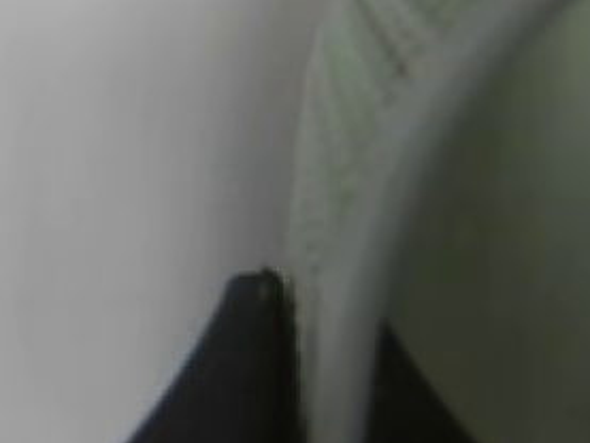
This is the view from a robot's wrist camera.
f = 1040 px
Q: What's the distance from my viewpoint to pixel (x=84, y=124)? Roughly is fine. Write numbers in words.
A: twenty centimetres
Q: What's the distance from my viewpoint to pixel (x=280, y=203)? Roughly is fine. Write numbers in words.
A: twenty-one centimetres
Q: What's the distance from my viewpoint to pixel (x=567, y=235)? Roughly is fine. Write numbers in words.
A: seventeen centimetres
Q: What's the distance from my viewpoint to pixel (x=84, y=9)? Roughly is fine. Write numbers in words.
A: nineteen centimetres
